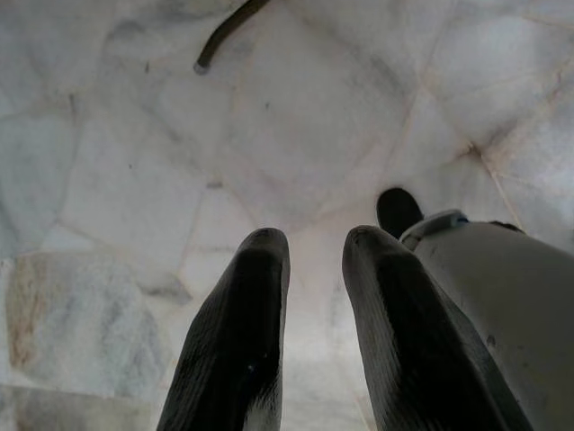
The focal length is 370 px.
lens-to-spot at pixel (354,158) distance: 25.8 inches
depth at the spot at pixel (24,186): 34.6 inches
line length the spot at pixel (244,203) to the spot at pixel (101,17): 21.6 inches
the spot at pixel (101,17) distance from lens: 32.0 inches
